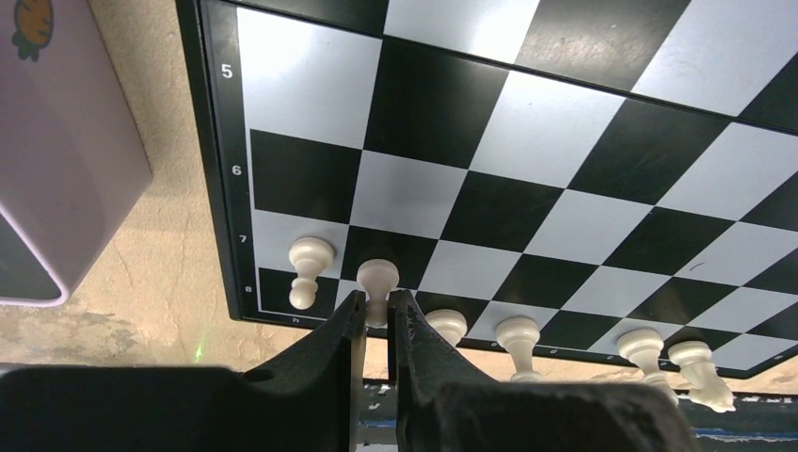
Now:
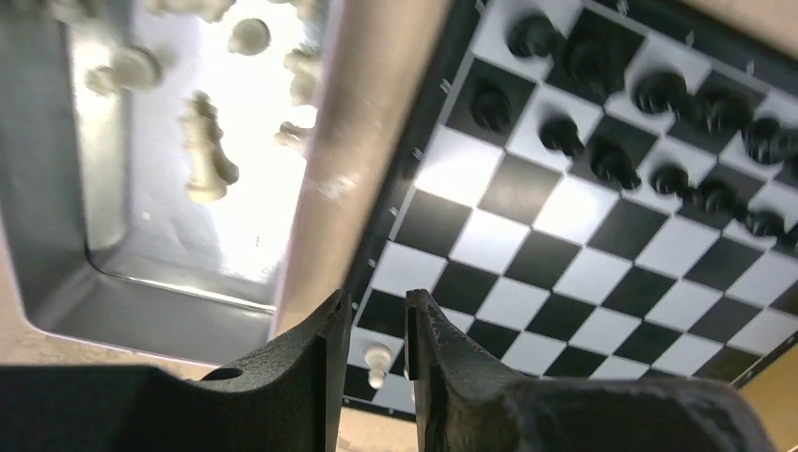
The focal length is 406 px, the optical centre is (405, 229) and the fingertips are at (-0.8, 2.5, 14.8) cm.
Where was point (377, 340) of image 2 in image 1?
[310, 231]
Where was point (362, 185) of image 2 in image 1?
out of view
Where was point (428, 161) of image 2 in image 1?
out of view
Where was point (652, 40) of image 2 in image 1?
out of view
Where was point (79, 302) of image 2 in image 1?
out of view
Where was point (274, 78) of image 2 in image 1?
out of view
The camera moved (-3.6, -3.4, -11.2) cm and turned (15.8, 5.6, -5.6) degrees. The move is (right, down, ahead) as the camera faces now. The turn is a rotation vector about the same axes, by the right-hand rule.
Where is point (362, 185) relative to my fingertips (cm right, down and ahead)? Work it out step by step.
In image 1: out of view, so can't triangulate
Depth ≈ 20.7 cm
Right of the camera = (x − centre x) × depth / focal length = (362 − 405) × 20.7 / 406 = -2.2 cm
Down from the camera = (y − centre y) × depth / focal length = (185 − 229) × 20.7 / 406 = -2.2 cm
Offset = (right, down, depth) − fingertips = (-2.2, -2.2, 20.7) − (-0.8, 2.5, 14.8) = (-1.4, -4.7, 5.9) cm
Is that point where the fingertips would close? no
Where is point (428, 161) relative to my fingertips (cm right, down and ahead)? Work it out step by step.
In image 1: out of view, so can't triangulate
Depth ≈ 18.5 cm
Right of the camera = (x − centre x) × depth / focal length = (428 − 405) × 18.5 / 406 = 1.0 cm
Down from the camera = (y − centre y) × depth / focal length = (161 − 229) × 18.5 / 406 = -3.1 cm
Offset = (right, down, depth) − fingertips = (1.0, -3.1, 18.5) − (-0.8, 2.5, 14.8) = (1.8, -5.6, 3.7) cm
Is that point where the fingertips would close? no
